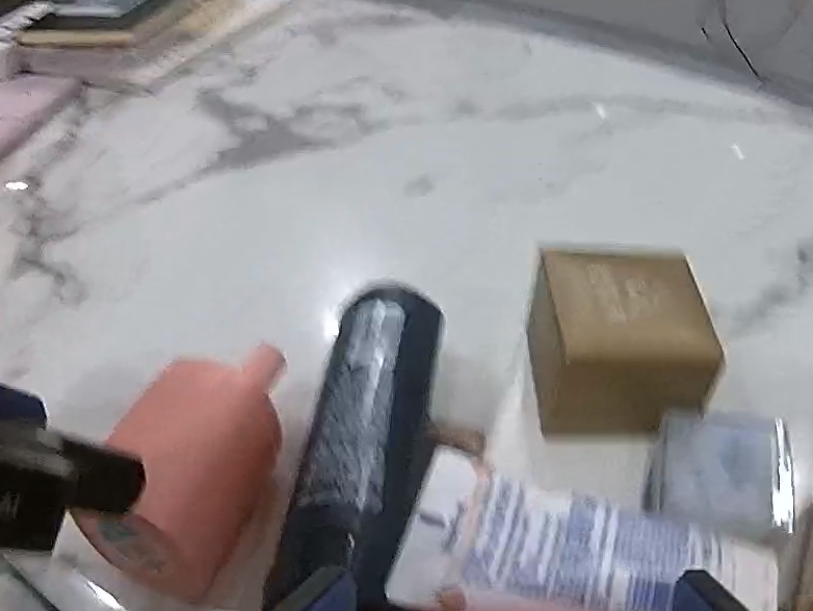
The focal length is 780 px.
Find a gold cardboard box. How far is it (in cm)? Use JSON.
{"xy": [624, 344], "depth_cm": 26.0}
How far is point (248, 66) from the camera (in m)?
0.586
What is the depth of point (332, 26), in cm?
64.9
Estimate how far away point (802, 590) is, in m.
0.266
